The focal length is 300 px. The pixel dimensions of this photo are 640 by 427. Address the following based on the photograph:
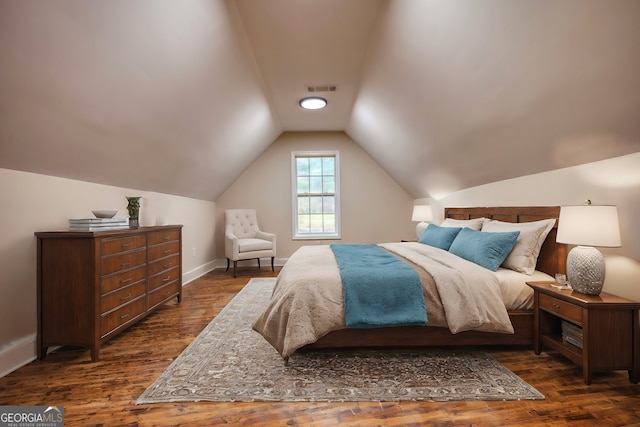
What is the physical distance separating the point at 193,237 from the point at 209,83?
2643mm

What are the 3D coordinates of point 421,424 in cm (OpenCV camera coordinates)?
(49, 101, 145)

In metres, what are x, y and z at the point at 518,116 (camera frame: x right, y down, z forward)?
(1.48, -0.73, 2.27)

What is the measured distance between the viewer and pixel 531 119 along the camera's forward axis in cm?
220

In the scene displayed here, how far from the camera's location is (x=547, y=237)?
8.19 feet

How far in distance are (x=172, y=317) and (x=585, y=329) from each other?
3.21 meters

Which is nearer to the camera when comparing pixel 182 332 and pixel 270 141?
pixel 182 332

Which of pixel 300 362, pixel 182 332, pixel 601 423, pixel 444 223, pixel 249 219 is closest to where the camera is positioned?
pixel 601 423

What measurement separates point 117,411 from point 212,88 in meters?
2.58

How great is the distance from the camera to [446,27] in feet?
6.70

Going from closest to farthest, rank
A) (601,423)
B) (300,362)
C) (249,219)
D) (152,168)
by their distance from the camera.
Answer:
(601,423)
(300,362)
(152,168)
(249,219)

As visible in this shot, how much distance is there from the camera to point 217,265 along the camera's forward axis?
5.61m

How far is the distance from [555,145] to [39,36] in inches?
127

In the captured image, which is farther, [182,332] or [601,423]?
[182,332]

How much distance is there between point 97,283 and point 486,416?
2492mm

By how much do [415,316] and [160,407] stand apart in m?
1.54

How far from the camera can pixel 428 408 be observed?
157cm

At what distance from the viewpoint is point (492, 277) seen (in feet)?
7.09

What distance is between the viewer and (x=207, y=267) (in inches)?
204

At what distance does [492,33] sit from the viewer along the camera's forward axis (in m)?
1.83

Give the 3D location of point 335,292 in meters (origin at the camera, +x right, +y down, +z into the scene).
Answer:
(0.10, 0.53, 2.03)

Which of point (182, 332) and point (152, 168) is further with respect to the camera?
point (152, 168)

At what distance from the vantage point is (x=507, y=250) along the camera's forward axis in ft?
7.94
